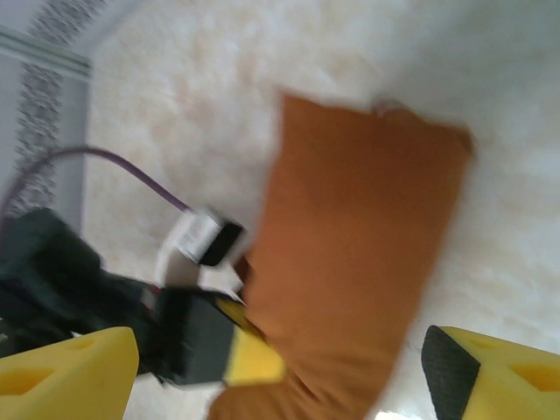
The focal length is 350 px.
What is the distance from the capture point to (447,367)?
0.081m

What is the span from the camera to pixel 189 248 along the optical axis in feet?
0.833

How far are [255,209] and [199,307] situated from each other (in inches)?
5.80

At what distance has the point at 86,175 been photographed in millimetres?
699

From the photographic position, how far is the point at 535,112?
0.686 ft

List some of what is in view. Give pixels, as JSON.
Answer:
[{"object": "long pants", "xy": [350, 262]}]

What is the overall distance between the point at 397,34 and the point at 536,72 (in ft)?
0.346

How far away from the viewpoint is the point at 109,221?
606 millimetres

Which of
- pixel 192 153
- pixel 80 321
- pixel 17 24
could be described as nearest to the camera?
pixel 80 321

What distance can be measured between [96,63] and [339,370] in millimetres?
761

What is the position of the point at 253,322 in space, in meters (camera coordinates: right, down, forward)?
(-0.018, 0.071, 0.225)

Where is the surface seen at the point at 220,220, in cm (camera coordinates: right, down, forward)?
(-4.5, 0.5, 25.8)

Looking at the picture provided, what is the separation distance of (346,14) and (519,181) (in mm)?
205

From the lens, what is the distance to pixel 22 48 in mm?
689

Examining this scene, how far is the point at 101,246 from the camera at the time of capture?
2.048ft

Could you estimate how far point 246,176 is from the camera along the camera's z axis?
1.239 ft

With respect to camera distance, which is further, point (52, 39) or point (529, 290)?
point (52, 39)

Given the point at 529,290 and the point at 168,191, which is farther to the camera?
the point at 168,191
